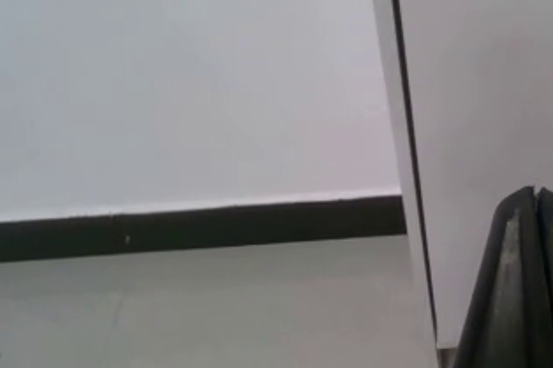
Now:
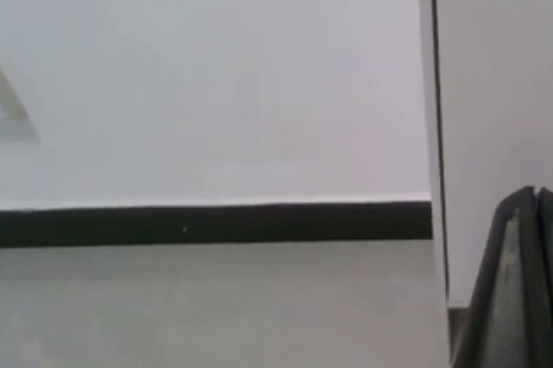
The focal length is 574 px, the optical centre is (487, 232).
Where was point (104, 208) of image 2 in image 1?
[26, 220]
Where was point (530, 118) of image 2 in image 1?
[530, 147]
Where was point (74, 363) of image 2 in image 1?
out of view
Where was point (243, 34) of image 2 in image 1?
[160, 11]
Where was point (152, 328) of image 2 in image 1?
[94, 361]
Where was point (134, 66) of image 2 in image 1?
[28, 55]
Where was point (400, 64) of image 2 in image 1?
[363, 41]
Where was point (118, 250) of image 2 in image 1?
[52, 265]
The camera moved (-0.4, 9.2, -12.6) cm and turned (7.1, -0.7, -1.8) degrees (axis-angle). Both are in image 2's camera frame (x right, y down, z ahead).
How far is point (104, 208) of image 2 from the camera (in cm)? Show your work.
Match in image 1: (26, 220)
Lens distortion: too large to triangulate
Depth ≈ 84.9 cm
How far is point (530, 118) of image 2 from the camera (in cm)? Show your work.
Match in image 1: (530, 147)
Lens distortion: small
Without the rotation = (530, 147) rotated by (-7.1, 0.7, 1.8) degrees = (538, 220)
Disparity in y = 220 - 118 = 102 px
Pixels from centre = 220 - 232 = -12 px
Depth = (focal length * move down - pixels from centre * move ahead) / disparity = (574 * 9.2 - (-12) * (-12.6)) / 102 = (5280.8 - 151.2) / 102 = 5129.6 / 102 = 50.3 cm
